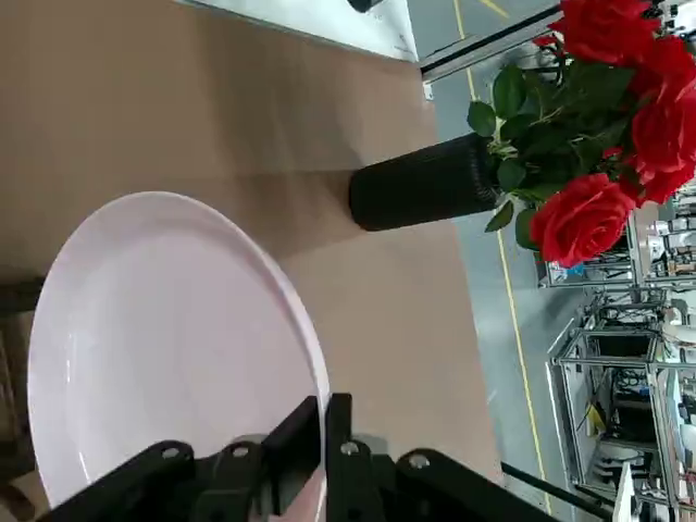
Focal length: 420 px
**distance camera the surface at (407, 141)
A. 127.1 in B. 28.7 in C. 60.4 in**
B

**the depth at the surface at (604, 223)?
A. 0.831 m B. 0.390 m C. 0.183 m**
B

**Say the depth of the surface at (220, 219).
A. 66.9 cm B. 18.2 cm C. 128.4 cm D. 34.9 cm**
B

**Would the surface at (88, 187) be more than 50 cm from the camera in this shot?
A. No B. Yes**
A

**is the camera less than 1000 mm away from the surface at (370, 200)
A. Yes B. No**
A

